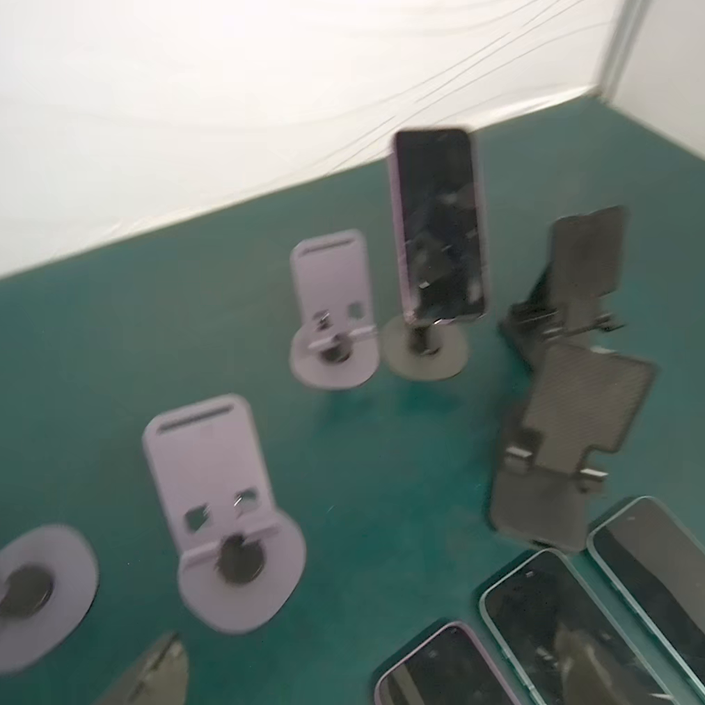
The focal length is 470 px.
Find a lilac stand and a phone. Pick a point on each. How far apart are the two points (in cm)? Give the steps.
Lilac stand: at (217, 500), depth ≈ 27.4 cm
Phone: at (436, 225), depth ≈ 37.7 cm
Gap in the image plane ≈ 23.4 cm
Depth gap = 37.7 − 27.4 = 10.3 cm
Distance = √(gap in the image plane² + depth gap²) = √(23.4² + 10.3²) = 25.6 cm
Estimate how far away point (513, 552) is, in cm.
34.0
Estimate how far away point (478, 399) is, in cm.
41.6
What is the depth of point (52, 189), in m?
0.48
